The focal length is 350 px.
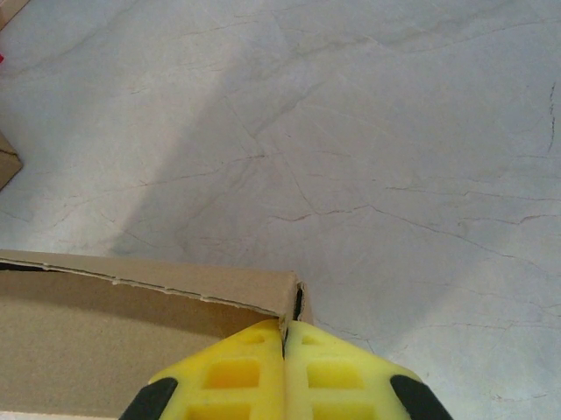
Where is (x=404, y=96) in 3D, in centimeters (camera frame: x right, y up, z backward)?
(8.8, 7.8, -23.4)

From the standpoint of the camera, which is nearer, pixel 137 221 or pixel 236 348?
pixel 236 348

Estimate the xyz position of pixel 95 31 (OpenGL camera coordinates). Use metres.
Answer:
(-0.160, 0.160, -0.303)

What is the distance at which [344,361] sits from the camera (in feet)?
0.23

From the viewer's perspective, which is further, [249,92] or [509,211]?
[249,92]

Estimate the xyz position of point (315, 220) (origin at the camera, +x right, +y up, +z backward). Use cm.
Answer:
(2.6, -0.6, -23.6)

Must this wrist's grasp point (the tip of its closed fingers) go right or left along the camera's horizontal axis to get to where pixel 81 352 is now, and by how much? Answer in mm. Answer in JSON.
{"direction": "left", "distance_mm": 72}

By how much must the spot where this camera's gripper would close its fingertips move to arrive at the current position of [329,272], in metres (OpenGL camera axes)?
(0.033, -0.006, -0.136)

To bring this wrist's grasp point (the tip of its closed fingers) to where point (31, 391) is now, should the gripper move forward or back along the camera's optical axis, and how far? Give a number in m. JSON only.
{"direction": "forward", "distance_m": 0.033}

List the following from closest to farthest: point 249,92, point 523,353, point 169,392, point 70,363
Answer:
1. point 169,392
2. point 70,363
3. point 523,353
4. point 249,92

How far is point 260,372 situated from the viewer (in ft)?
0.22

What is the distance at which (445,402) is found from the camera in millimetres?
203

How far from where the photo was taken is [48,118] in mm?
301

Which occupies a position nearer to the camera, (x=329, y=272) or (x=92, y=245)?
(x=329, y=272)

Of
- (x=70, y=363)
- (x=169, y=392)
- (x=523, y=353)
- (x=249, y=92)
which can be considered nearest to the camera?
(x=169, y=392)

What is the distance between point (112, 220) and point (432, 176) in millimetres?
238

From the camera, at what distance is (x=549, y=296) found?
0.20 metres

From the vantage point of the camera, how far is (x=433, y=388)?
206 mm

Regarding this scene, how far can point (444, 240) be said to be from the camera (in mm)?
216

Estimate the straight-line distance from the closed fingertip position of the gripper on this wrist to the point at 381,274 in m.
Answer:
0.14

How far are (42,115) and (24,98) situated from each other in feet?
0.10

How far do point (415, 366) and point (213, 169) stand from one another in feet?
0.62

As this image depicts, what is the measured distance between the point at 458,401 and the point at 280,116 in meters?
0.22

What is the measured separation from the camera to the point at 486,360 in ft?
0.66

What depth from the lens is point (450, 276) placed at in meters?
0.21

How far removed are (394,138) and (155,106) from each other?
0.19 meters
